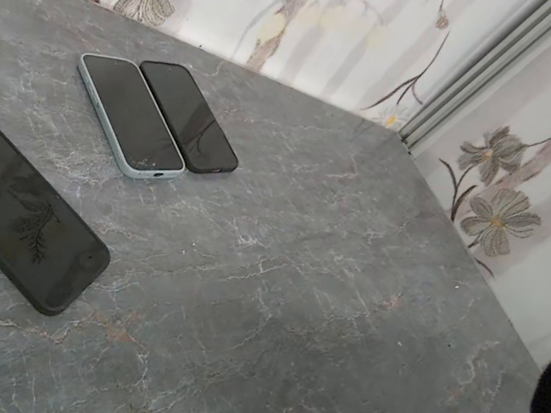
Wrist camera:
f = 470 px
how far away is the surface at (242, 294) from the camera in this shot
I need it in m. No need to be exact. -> 0.43
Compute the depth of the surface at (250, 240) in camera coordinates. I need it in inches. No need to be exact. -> 19
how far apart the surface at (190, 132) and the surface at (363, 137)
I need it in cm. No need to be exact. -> 39
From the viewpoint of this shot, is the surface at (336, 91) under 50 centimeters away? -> no
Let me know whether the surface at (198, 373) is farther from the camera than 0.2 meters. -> yes
